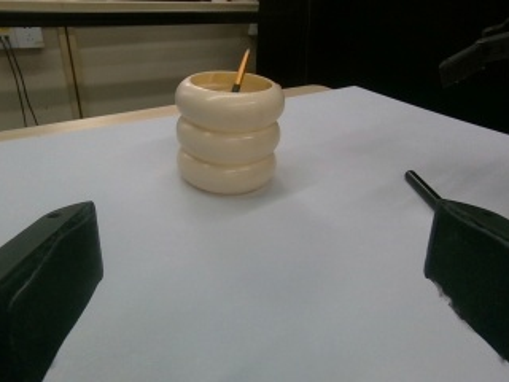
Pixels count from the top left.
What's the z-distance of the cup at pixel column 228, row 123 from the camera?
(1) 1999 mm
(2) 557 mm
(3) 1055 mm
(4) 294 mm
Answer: 4
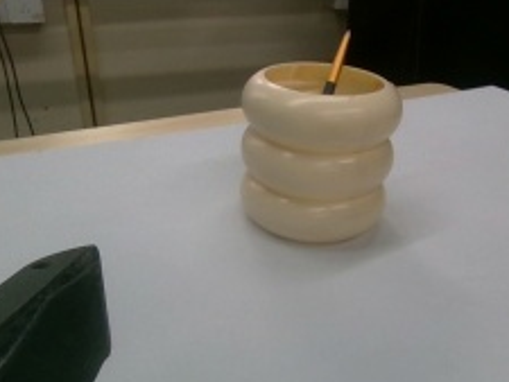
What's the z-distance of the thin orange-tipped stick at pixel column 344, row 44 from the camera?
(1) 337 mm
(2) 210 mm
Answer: 1
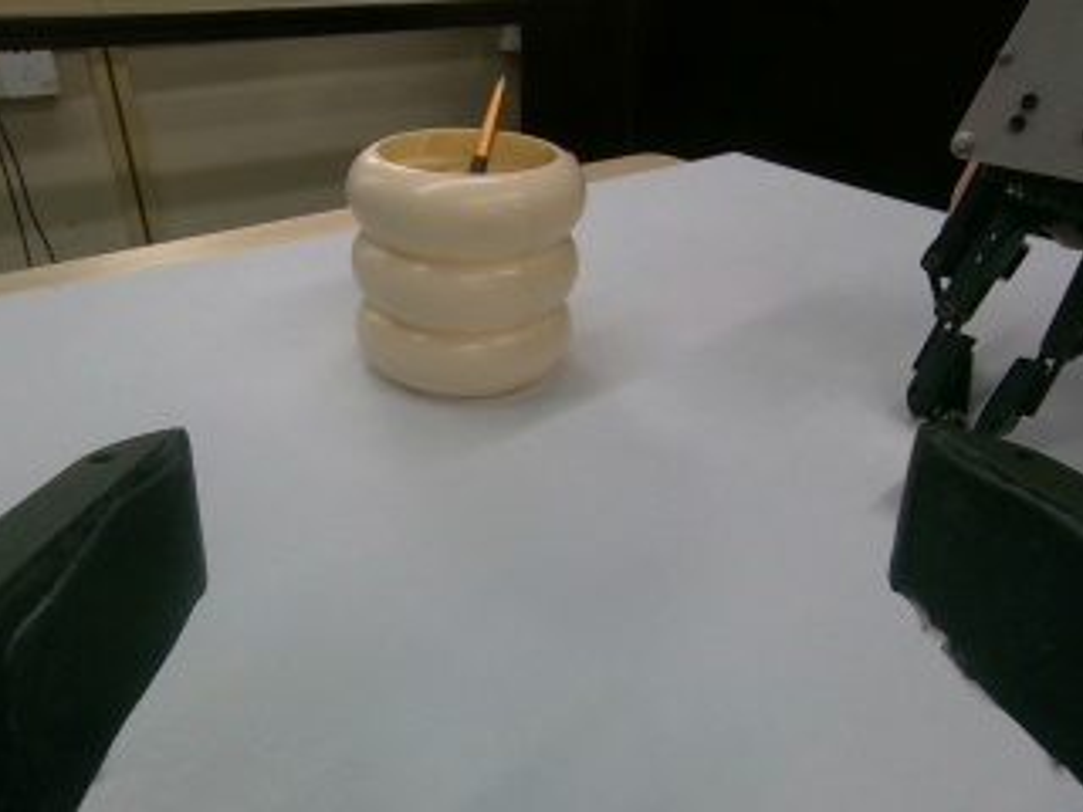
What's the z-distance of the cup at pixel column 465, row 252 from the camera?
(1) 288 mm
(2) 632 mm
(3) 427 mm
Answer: 1
